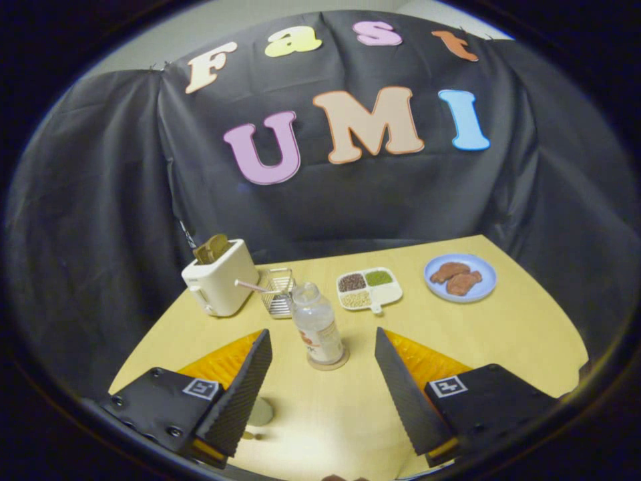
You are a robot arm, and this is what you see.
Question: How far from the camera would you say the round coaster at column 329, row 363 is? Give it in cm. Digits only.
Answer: 32.5

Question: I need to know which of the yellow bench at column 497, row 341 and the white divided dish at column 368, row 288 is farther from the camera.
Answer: white divided dish

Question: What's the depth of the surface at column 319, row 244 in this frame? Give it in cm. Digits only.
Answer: 88.9

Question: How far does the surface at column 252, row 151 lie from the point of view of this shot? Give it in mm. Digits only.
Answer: 753

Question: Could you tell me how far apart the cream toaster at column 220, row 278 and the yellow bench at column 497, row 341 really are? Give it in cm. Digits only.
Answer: 65.1

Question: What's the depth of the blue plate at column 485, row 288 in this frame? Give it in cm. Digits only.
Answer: 40.5

